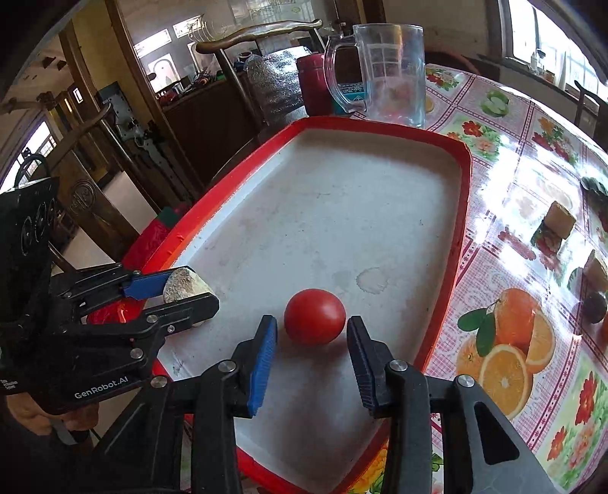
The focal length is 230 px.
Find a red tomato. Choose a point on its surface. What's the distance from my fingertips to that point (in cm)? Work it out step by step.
Where the fingertips would meet: pixel (310, 326), depth ≈ 12.9 cm
Red tomato: pixel (315, 314), depth ≈ 11.0 cm
Ahead = object depth - fingertip depth = 11.0 - 12.9 = -1.9 cm
Right of the fingertips ≈ 0.2 cm
Down from the fingertips ≈ -1.1 cm
Straight-line distance = √(ahead² + right² + down²) = √((-1.9)² + 0.2² + (-1.1)²) = 2.2 cm
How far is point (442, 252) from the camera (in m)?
0.144
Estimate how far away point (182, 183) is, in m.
1.029
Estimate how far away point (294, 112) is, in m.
0.459
